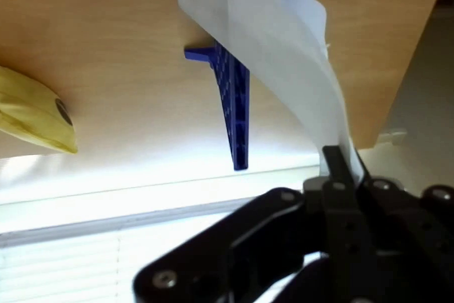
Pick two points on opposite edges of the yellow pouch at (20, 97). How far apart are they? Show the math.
True size ≈ 8.4 cm
Edge pixels: (5, 132), (29, 78)
Apparent size = √((29 - 5)² + (132 - 78)²) = 59 px
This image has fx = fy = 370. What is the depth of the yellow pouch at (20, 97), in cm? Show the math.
Depth = focal length × true size / apparent size = 370 × 8.4 / 59 = 52.7 cm
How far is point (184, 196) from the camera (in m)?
0.804
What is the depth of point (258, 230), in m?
0.103
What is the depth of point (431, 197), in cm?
12.0
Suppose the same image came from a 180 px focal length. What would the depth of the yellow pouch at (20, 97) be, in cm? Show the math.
Depth = focal length × true size / apparent size = 180 × 8.4 / 59 = 25.6 cm
